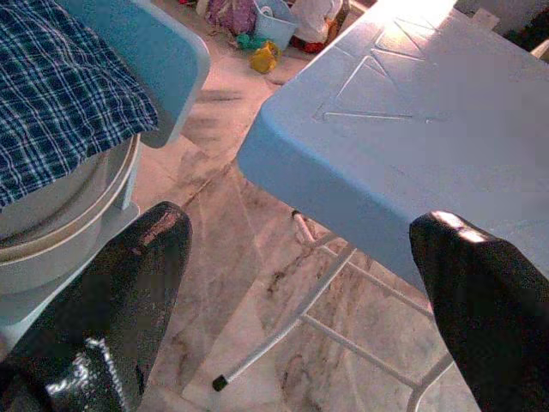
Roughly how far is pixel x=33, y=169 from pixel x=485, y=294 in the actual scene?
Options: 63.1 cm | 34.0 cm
34.0 cm
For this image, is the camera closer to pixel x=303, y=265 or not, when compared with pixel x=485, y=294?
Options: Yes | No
No
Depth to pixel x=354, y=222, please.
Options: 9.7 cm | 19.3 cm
19.3 cm
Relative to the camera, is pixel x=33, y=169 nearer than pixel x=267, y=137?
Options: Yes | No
No
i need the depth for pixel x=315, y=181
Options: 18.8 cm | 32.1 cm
18.8 cm
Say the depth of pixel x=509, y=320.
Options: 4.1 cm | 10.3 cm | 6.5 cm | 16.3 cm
6.5 cm
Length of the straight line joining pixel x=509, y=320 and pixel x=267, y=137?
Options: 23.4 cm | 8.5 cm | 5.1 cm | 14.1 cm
14.1 cm
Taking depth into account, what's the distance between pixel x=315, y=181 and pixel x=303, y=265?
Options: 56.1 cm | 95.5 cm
95.5 cm
